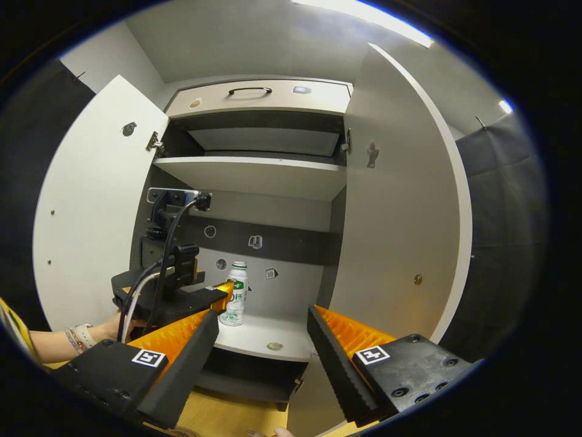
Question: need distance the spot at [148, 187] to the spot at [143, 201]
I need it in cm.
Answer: 4.4 centimeters.

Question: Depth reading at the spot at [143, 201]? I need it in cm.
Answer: 37.0 centimeters.

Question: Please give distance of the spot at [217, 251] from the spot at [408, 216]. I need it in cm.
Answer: 56.8 centimeters.

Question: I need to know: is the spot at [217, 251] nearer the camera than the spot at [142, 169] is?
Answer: No.

